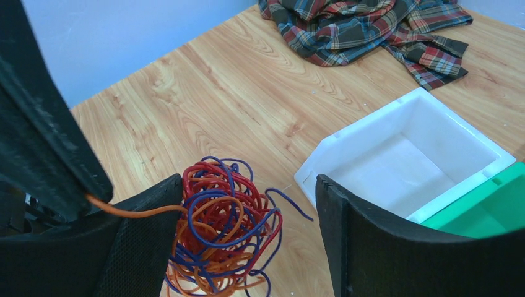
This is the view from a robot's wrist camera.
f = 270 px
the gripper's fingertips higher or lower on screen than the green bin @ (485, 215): higher
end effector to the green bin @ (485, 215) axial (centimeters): 5.4
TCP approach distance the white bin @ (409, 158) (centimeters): 13.6
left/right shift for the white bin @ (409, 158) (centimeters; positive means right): +20.4
